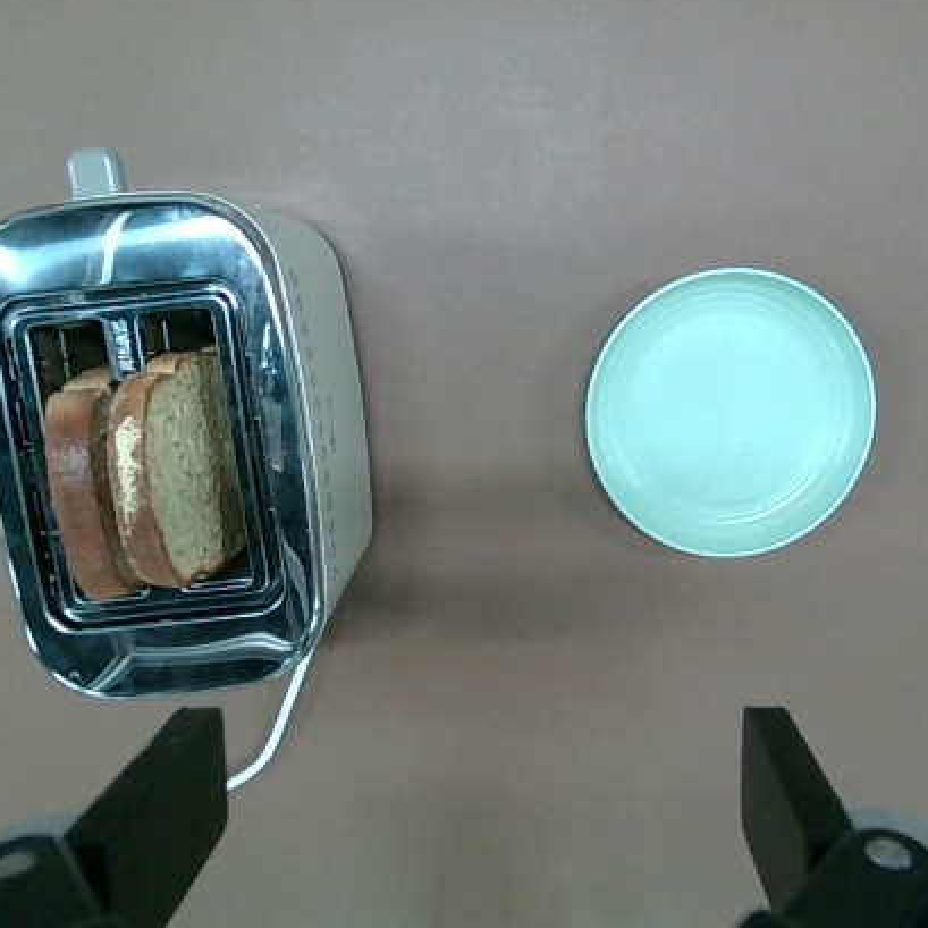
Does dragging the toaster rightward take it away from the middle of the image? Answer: No.
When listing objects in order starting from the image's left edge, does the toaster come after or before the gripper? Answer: Before.
